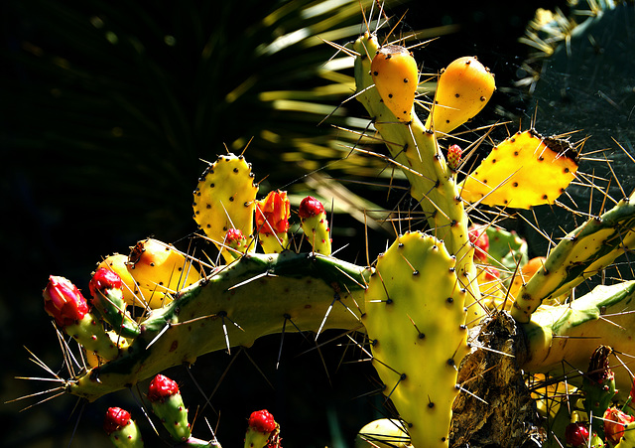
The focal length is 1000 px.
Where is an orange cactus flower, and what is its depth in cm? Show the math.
Position in the image: (273, 214)
Edge pixels: (267, 233), (279, 190)
Span in pixels = √((279 − 267)² + (233 − 190)²) = 45 px
Real span ≈ 3.3 cm
Distance from the camera = focal length × real span ÷ span in pixels = 1000 × 3.3 ÷ 45 = 73.3 cm
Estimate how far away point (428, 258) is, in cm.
61.6
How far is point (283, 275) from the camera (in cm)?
67.4
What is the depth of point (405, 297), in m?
0.622
